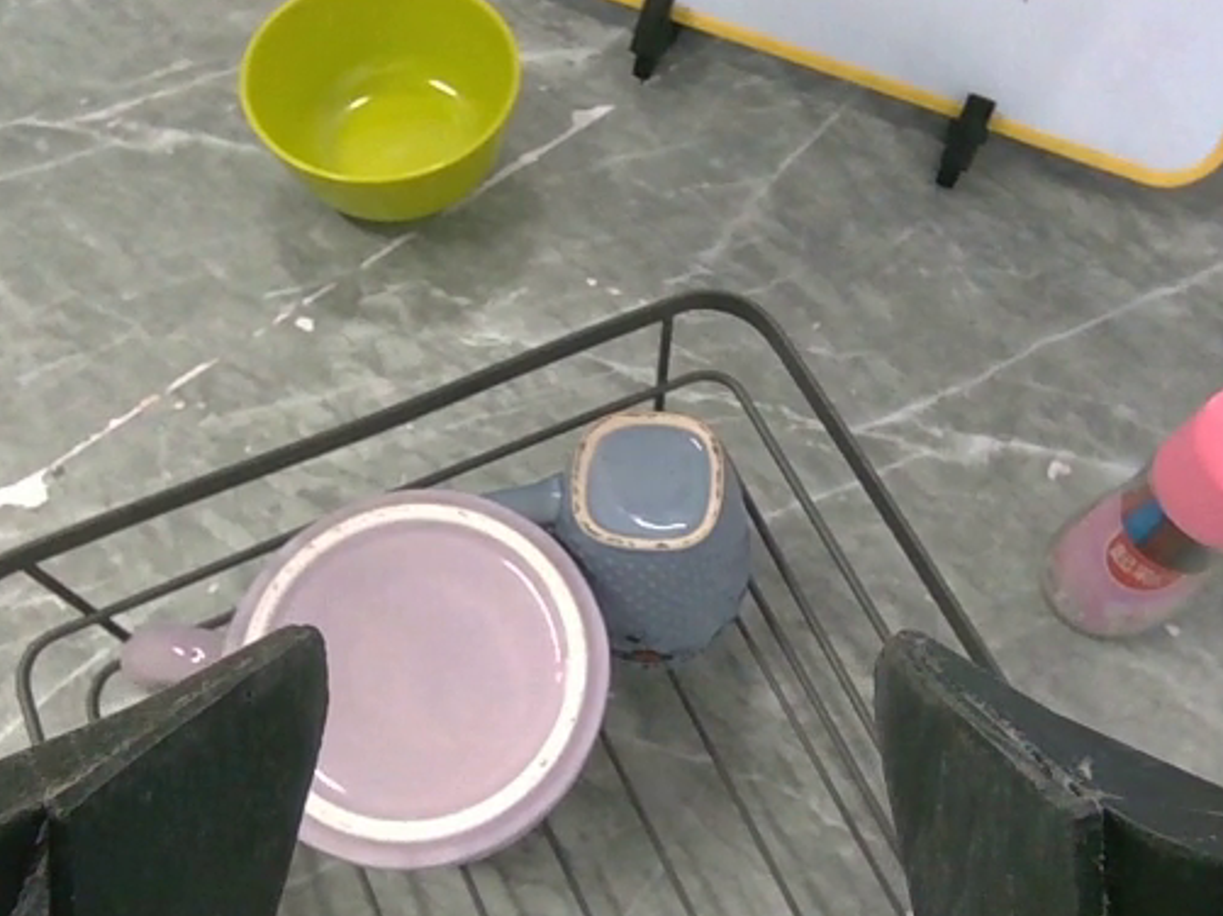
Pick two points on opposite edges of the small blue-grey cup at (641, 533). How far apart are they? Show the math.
True size ≈ 5.1 cm
Edge pixels: (587, 578), (727, 464)
Size in the image = √((727 - 587)² + (578 - 464)²) = 181 px
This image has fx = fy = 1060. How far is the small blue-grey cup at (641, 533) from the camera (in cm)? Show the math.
Distance = focal length · true size / size in the image = 1060 · 5.1 / 181 = 29.9 cm
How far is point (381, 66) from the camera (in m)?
0.469
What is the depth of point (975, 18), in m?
0.449
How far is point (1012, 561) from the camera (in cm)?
41.4
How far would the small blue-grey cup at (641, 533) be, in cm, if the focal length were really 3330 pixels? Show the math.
Distance = focal length · true size / size in the image = 3330 · 5.1 / 181 = 93.8 cm
